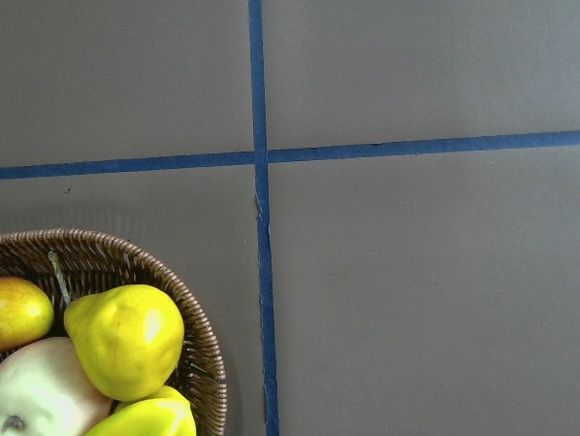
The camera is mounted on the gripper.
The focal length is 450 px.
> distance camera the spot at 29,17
approx. 36.6 cm
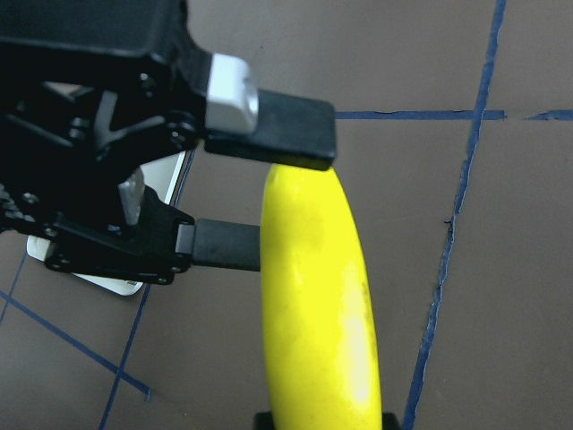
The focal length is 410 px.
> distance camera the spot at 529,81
approx. 39.1 cm
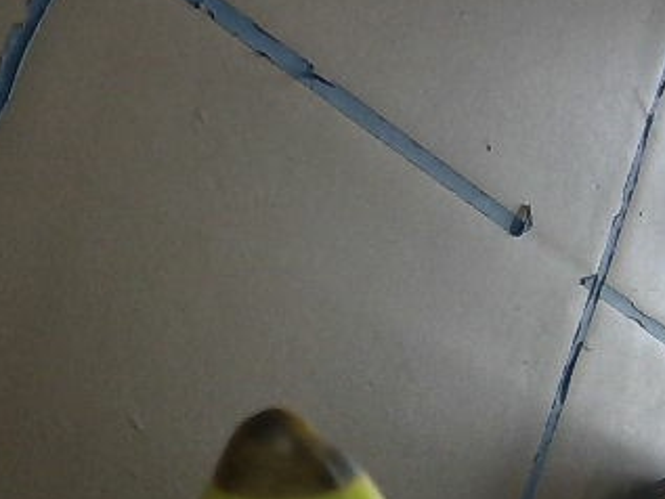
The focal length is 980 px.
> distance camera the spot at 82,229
approx. 35.4 cm
